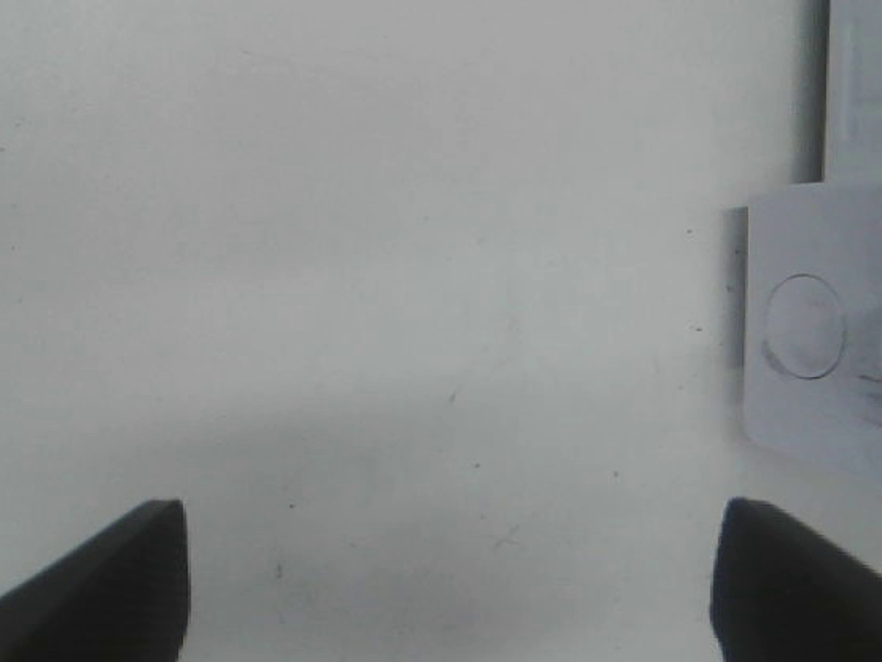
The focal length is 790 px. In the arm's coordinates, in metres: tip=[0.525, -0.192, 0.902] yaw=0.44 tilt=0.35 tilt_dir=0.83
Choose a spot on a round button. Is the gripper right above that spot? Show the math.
Round button: at (807, 330)
Where the gripper would land: (293, 341)
Error right in the image ≈ 0.171 m
Error up in the image ≈ 0.004 m
Image right, in the arm's axes = (cos(yaw), sin(yaw)) = (cos(0.44), sin(0.44)) = (0.905, 0.426)
Image up, in the arm's axes = (-sin(yaw), cos(yaw)) = (-0.426, 0.905)
Move = error right × image right + error up × image up = 0.171 × (0.905, 0.426) + 0.004 × (-0.426, 0.905) = (0.153, 0.076) m
Goal = tip + move = (0.525, -0.192) + (0.153, 0.076) = (0.678, -0.116) m
Distance to move = √(0.153² + 0.076²) = 0.171 m
Lined up (within 0.02 m)? 0.171 ≥ 0.02, so no
